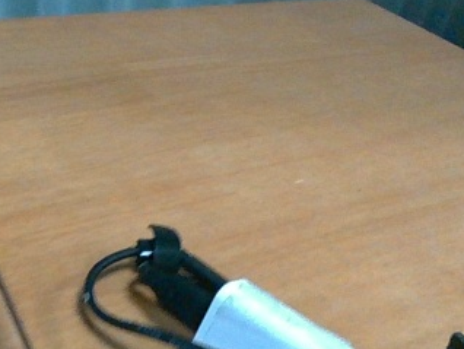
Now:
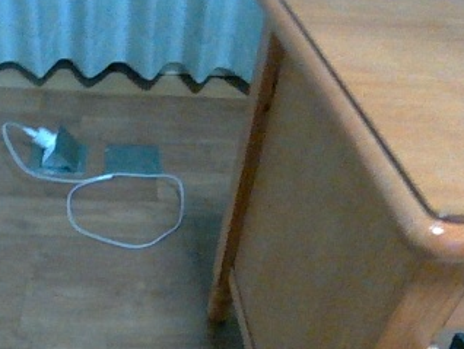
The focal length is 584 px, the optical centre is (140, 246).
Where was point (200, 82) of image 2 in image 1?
out of view
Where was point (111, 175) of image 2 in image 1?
out of view
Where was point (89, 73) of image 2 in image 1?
out of view
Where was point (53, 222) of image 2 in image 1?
out of view
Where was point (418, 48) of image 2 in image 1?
[90, 124]
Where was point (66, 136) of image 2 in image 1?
out of view
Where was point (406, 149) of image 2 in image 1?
out of view
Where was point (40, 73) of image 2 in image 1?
out of view
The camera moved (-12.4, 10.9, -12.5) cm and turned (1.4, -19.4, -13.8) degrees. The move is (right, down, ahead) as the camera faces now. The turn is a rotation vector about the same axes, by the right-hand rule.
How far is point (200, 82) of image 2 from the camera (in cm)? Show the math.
Match in image 1: out of view, so can't triangulate
Depth ≈ 166.7 cm
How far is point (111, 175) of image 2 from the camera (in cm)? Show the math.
Match in image 1: out of view, so can't triangulate
Depth ≈ 129.1 cm
